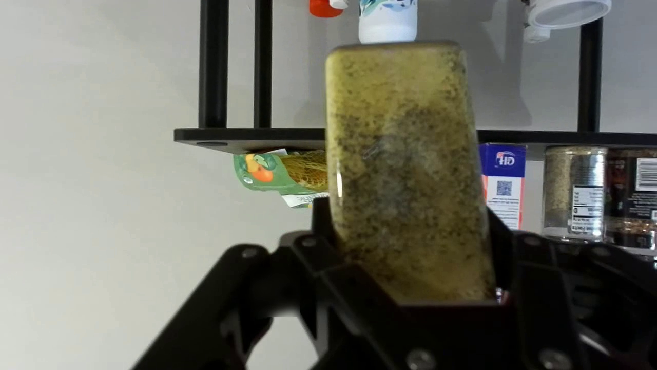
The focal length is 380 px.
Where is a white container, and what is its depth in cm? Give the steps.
Pixel: (388, 16)
Edge pixels: (359, 21), (417, 21)
Apparent span = 417 - 359 = 58 px
Physical span ≈ 7.3 cm
Distance from the camera = focal length * physical span / apparent span = 380 * 7.3 / 58 = 47.8 cm
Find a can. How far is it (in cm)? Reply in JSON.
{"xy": [573, 170], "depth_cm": 37.4}
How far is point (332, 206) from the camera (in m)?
0.14
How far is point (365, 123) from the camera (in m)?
0.14
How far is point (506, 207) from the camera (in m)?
0.35
